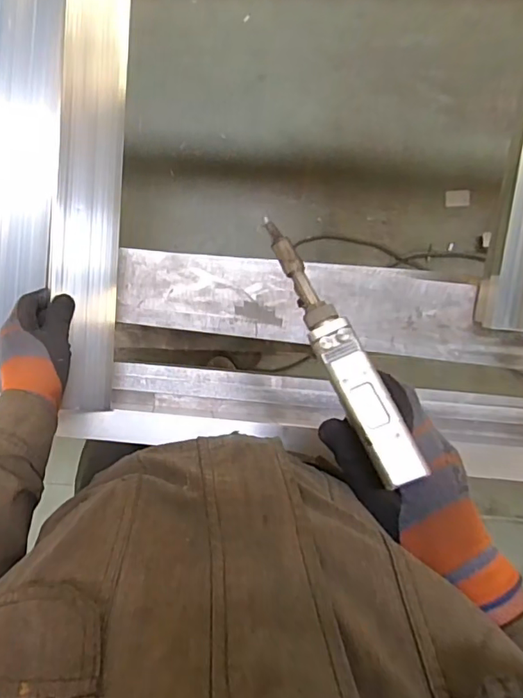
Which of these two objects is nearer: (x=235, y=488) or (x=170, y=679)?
(x=170, y=679)

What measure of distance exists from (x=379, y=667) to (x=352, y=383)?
0.203 m

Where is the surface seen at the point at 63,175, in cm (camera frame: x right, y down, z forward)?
(-23.3, -19.9, 54.6)

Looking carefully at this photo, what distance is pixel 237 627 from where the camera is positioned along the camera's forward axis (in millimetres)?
263

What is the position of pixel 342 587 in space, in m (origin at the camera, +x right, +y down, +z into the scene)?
(0.036, 0.126, 0.289)

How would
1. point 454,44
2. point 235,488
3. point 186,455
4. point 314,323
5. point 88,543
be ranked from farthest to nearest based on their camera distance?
1. point 454,44
2. point 314,323
3. point 186,455
4. point 235,488
5. point 88,543

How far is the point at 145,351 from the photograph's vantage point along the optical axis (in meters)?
1.380

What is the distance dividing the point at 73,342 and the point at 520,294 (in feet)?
1.681

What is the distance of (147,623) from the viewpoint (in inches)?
9.95

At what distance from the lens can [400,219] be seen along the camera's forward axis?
59.33 inches

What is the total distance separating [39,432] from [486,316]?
545 millimetres

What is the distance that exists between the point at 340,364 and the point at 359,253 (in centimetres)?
110.4

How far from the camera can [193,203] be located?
142.0cm

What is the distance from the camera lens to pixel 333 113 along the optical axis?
1473 mm

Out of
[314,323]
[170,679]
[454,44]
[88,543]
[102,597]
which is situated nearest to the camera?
[170,679]

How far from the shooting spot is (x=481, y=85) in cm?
152.9

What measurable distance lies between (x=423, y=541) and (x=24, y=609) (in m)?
0.298

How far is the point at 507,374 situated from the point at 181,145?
104.3cm

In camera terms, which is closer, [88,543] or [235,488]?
[88,543]

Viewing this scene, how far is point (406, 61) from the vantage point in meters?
1.575

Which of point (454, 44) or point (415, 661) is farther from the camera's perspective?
point (454, 44)

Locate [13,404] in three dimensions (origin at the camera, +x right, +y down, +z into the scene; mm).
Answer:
(-247, 54, 456)

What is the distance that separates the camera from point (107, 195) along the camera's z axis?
577mm
